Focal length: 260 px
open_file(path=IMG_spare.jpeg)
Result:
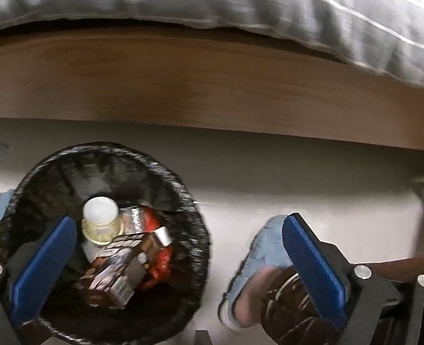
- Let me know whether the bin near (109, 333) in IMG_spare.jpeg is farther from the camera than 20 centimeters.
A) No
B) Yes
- B
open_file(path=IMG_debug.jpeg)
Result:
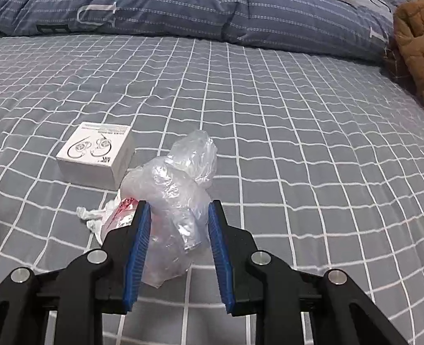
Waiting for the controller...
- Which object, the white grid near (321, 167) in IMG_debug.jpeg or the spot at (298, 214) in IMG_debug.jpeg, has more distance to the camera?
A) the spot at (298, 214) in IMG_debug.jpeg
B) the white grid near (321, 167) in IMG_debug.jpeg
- B
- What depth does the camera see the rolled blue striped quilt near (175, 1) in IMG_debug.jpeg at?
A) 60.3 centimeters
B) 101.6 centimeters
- A
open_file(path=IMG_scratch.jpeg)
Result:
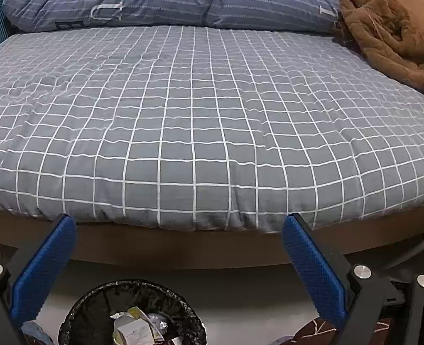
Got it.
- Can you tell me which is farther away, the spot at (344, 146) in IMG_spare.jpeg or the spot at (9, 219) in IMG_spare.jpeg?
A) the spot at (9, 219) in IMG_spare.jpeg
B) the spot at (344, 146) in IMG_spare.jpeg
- B
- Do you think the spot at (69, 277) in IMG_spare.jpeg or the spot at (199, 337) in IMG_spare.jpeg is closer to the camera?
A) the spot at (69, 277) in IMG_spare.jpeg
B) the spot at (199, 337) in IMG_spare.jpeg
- A
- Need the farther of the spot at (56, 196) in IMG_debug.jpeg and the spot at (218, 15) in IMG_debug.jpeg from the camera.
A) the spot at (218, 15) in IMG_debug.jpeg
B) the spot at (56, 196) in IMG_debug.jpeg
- A
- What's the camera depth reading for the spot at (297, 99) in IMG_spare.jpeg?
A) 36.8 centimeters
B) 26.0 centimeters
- B
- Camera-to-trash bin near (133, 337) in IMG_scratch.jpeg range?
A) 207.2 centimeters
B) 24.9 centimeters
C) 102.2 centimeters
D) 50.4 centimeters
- D
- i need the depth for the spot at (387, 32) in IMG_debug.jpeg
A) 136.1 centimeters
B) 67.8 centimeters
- B
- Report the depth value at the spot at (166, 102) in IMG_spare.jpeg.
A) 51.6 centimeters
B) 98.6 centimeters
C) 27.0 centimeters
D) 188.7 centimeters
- C
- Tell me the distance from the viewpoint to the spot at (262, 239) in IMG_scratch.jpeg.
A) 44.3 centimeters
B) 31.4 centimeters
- A
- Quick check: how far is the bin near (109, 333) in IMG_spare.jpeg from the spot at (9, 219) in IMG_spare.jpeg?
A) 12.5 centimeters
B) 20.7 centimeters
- B
